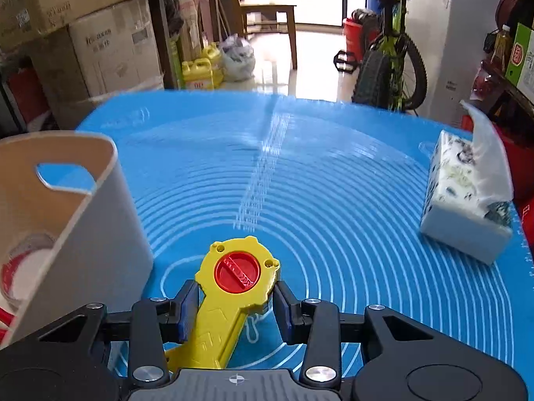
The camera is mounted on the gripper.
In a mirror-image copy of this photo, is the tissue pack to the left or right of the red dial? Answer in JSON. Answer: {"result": "left"}
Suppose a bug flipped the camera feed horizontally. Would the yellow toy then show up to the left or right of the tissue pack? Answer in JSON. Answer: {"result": "right"}
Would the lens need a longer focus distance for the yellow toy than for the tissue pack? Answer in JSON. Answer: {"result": "no"}
